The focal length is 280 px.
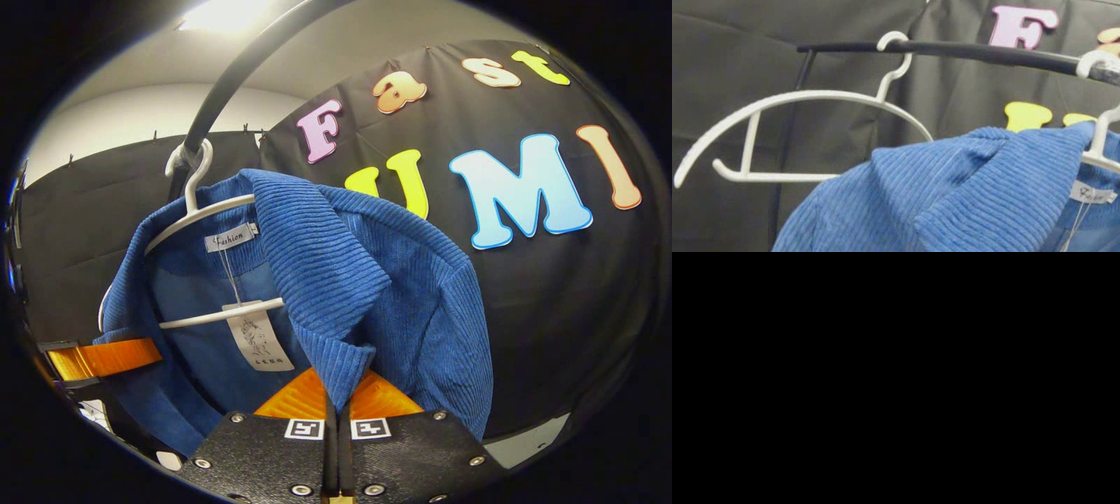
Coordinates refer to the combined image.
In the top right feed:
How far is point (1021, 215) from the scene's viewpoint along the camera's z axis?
120 mm

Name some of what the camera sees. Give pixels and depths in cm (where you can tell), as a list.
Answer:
- blue jacket [946, 229]: 12.4 cm
- white hanger [1118, 161]

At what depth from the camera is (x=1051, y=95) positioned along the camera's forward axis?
2.861 feet

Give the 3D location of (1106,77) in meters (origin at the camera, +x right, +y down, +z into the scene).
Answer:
(0.175, -0.054, 0.179)

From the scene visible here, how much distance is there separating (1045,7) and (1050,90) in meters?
0.493

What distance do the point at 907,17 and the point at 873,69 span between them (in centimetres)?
38.2

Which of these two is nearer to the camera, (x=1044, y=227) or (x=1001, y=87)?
(x=1044, y=227)

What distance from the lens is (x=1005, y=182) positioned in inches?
5.40

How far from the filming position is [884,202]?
16.0 centimetres

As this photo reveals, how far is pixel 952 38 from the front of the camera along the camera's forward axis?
118.3cm

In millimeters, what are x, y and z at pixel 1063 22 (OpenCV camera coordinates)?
(671, -528, 927)

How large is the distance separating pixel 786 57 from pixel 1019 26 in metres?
0.945

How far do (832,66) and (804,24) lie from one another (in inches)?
9.12

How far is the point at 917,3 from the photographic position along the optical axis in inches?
52.18

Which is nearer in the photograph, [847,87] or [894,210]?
[894,210]

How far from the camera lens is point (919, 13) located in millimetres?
1342

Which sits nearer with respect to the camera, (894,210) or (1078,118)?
(894,210)

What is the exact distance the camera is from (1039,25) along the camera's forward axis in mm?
976
